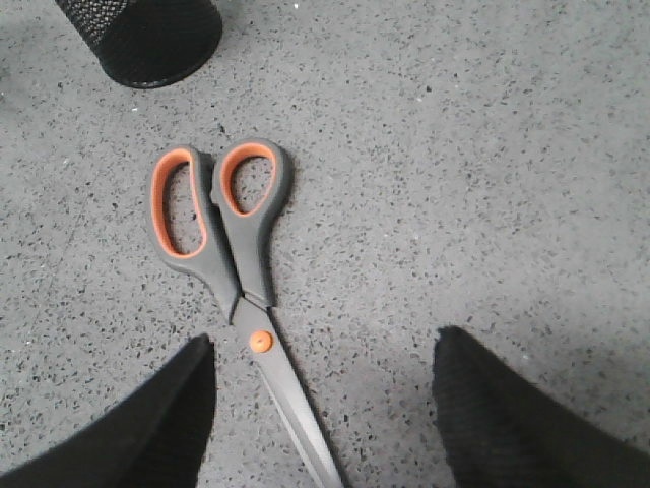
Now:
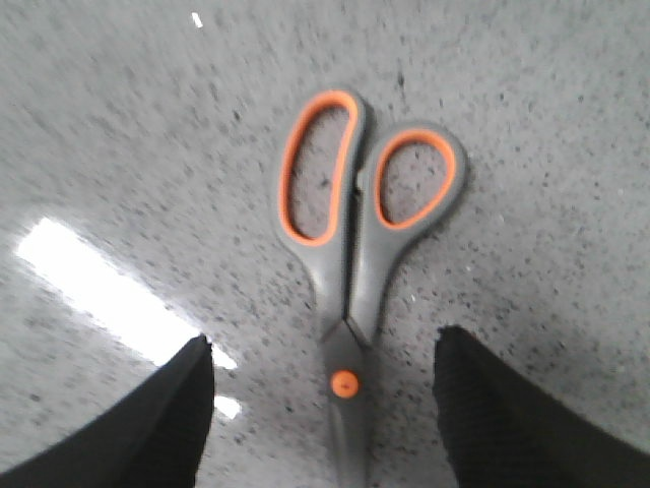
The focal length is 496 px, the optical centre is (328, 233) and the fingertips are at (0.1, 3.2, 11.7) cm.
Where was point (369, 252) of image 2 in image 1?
[238, 238]
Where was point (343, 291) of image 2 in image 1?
[231, 275]
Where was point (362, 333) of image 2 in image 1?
[261, 300]
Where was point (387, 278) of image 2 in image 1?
[261, 251]
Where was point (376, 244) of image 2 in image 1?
[240, 230]
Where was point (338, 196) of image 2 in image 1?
[200, 212]
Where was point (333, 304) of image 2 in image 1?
[227, 288]
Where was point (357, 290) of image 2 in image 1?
[242, 269]
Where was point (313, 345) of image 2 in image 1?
[230, 330]
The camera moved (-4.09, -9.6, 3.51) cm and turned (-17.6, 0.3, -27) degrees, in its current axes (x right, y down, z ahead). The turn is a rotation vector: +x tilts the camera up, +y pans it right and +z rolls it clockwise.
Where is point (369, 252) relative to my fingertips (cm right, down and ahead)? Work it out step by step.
In image 1: (238, 238)
Lens distortion: small
With the camera's turn undone = (238, 238) rotated by (17.6, -0.3, 27) degrees = (275, 41)
Shift in y = 41 - 252 = -211 px
Pixels from centre = 41 - 233 = -192 px
Depth = (focal length · move down - pixels from centre · move ahead) / shift = (496 · (-9.6) - (-192) · 3.51) / (-211) = (-4761.6 - (-673.92)) / (-211) = -4087.68 / (-211) = 19.4 cm
Right of the camera = (x - centre x) · depth / focal length = (369 - 328) · 19.4 / 496 = 1.6 cm
Down from the camera = (y - centre y) · depth / focal length = (252 - 233) · 19.4 / 496 = 0.7 cm
Offset = (right, down, depth) - fingertips = (1.6, 0.7, 19.4) - (0.1, 3.2, 11.7) = (1.5, -2.5, 7.7) cm
Is that point where the fingertips would close? no
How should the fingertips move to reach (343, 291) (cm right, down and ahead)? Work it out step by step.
In image 1: (231, 275)
Lens distortion: small
With the camera's turn undone = (231, 275) rotated by (17.6, -0.3, 27) degrees = (252, 74)
Shift in y = 74 - 291 = -217 px
Pixels from centre = 74 - 233 = -159 px
Depth = (focal length · move down - pixels from centre · move ahead) / shift = (496 · (-9.6) - (-159) · 3.51) / (-217) = (-4761.6 - (-558.09)) / (-217) = -4203.51 / (-217) = 19.4 cm
Right of the camera = (x - centre x) · depth / focal length = (343 - 328) · 19.4 / 496 = 0.6 cm
Down from the camera = (y - centre y) · depth / focal length = (291 - 233) · 19.4 / 496 = 2.3 cm
Offset = (right, down, depth) - fingertips = (0.6, 2.3, 19.4) - (0.1, 3.2, 11.7) = (0.5, -0.9, 7.7) cm
Is that point where the fingertips would close? no
